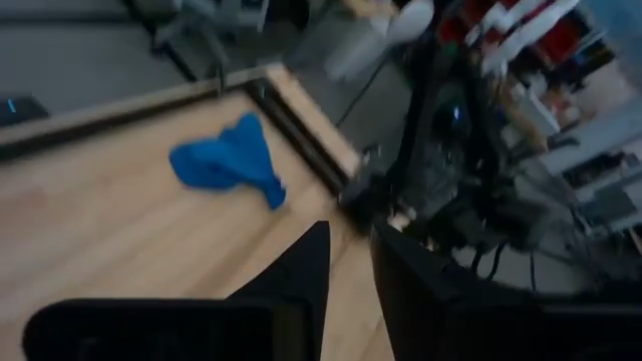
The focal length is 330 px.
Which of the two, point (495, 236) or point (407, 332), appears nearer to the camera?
point (407, 332)

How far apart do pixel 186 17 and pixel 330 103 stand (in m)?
1.20

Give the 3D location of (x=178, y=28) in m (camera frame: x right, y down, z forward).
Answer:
(-0.770, -0.821, 1.706)

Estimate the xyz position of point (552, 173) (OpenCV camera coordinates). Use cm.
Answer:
(280.5, -11.7, 394.2)

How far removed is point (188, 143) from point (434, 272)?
0.52m

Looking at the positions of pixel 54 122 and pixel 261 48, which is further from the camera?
pixel 261 48

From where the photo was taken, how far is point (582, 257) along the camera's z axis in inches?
143.88

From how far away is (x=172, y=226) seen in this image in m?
0.44

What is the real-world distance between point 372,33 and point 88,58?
6.616ft

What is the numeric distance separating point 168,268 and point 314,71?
2.48 meters

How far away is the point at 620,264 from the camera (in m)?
3.78

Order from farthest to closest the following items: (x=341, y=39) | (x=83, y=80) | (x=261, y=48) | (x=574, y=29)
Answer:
(x=574, y=29), (x=341, y=39), (x=261, y=48), (x=83, y=80)

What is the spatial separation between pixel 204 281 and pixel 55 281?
0.16 metres

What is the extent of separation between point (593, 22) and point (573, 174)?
167.0cm

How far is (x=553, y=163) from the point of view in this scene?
3893 millimetres

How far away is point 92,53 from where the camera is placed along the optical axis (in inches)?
56.95

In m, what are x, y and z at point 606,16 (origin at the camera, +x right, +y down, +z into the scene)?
(2.712, -1.600, 3.083)

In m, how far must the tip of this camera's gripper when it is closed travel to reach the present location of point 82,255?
0.38

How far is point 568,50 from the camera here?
330.4 centimetres

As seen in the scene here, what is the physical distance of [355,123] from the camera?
2645 mm

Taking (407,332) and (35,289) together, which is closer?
(407,332)

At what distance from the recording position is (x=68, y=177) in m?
0.39

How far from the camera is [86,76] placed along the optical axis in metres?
1.38

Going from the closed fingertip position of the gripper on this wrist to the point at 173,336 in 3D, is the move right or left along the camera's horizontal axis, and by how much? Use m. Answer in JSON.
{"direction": "left", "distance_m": 0.026}

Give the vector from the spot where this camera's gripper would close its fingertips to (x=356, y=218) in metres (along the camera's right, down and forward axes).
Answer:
(0.061, 0.055, 0.591)

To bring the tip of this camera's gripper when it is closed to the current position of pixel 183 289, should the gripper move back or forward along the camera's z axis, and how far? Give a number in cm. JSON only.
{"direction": "forward", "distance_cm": 30.2}

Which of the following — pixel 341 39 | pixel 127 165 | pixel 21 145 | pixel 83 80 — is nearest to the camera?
pixel 21 145
